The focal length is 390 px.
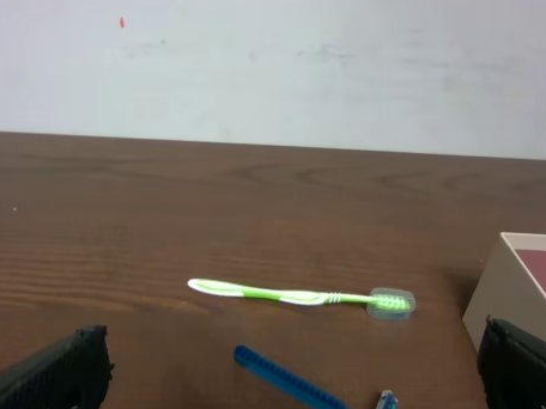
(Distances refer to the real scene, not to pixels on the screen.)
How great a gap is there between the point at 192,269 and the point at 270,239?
0.290 ft

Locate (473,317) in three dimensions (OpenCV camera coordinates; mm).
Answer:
(158, 89, 300)

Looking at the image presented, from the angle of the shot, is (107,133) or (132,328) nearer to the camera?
(132,328)

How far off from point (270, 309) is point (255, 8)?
396mm

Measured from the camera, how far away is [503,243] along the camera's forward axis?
0.27m

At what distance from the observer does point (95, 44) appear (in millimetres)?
542

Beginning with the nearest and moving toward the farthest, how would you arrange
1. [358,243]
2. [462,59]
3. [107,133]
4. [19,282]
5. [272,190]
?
[19,282], [358,243], [272,190], [462,59], [107,133]

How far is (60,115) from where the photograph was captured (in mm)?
596

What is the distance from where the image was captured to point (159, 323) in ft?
1.02

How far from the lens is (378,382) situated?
27.2 cm

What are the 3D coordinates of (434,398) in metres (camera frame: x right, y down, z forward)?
(0.111, 0.134, 0.262)

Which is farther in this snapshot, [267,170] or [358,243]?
[267,170]

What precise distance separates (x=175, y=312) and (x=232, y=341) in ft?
0.19

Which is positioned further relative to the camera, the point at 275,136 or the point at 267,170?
the point at 275,136

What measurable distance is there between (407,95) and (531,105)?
195mm

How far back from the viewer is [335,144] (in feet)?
2.02

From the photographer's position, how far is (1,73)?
56.4 cm

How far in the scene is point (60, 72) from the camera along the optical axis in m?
0.56

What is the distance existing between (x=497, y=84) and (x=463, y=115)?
0.06 m

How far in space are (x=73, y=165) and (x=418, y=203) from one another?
457 mm

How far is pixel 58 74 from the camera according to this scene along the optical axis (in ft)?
1.85

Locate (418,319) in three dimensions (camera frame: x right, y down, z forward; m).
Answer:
(0.123, 0.098, 0.323)

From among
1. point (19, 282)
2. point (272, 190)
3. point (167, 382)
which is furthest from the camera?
point (272, 190)
